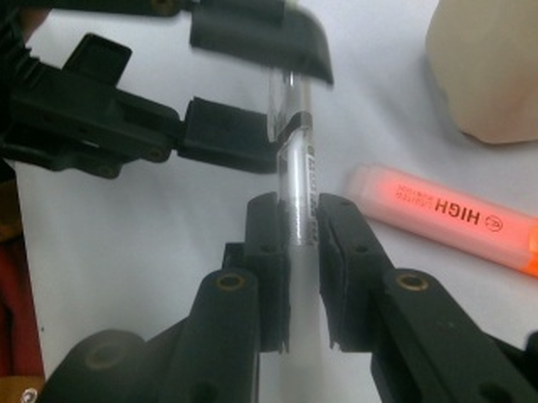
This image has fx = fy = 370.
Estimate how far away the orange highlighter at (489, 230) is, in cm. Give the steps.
Real span ≈ 2.3 cm
Opposite edges: (481, 256), (497, 206)
Span in the image = √((497 − 481)² + (256 − 206)²) = 52 px
Depth = focal length × real span ÷ span in the image = 370 × 2.3 ÷ 52 = 16.4 cm
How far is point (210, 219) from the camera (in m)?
0.186
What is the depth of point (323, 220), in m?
0.091
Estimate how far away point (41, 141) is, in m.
0.122
